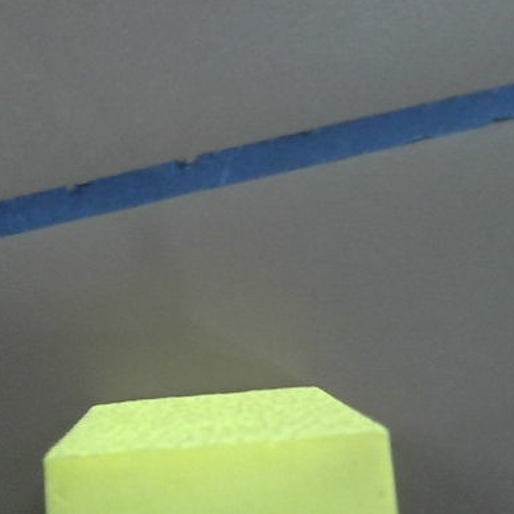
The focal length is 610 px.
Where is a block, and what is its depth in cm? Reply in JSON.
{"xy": [255, 484], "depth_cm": 10.2}
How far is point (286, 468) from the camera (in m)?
0.102
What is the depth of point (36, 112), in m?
0.169
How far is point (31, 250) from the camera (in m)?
0.167
